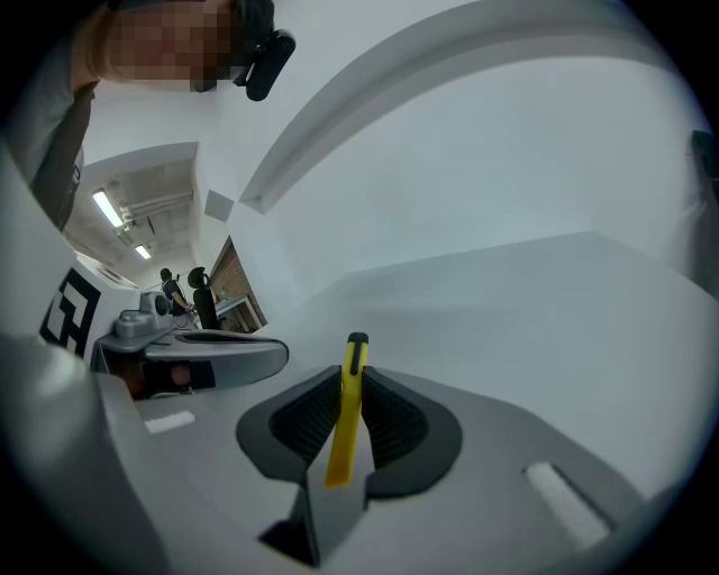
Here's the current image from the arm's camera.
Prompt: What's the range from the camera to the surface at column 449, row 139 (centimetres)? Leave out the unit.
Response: 40

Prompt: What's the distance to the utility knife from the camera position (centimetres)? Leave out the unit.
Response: 9

